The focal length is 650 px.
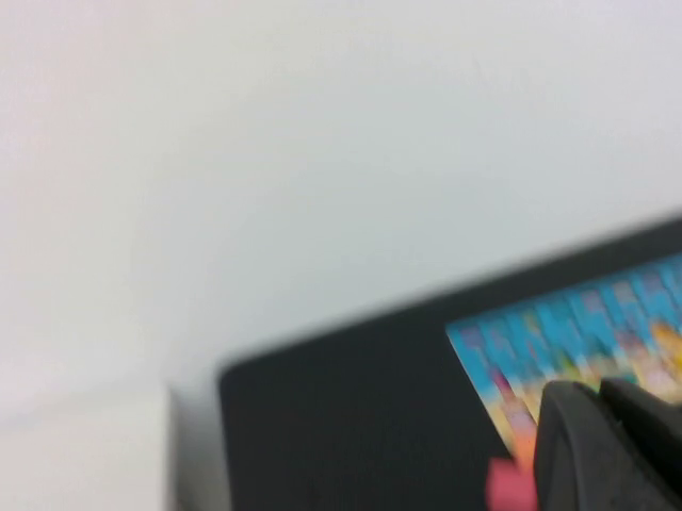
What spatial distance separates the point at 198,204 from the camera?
63.6 centimetres

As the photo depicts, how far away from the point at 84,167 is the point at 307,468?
0.345 metres

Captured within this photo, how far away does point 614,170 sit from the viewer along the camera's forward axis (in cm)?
73.5

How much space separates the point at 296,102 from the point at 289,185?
8.6 centimetres

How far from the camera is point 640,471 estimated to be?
8.2 centimetres

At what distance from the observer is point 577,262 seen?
75.5cm

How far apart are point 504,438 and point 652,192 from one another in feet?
1.209

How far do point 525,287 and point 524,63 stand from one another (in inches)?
9.77

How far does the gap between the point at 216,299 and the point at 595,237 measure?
0.454m

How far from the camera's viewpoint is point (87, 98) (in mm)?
558

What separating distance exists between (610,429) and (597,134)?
0.673 metres

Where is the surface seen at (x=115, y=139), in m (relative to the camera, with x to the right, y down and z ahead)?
(-0.203, -0.109, 0.583)

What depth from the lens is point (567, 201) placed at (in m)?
0.744

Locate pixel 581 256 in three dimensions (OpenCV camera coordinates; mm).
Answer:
(278, -6, 762)

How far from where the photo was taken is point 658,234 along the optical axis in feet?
2.514

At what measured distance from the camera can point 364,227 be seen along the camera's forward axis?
0.697 meters

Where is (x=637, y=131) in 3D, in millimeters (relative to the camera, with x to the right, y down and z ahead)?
(320, -142, 711)

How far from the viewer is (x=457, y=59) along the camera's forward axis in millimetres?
616
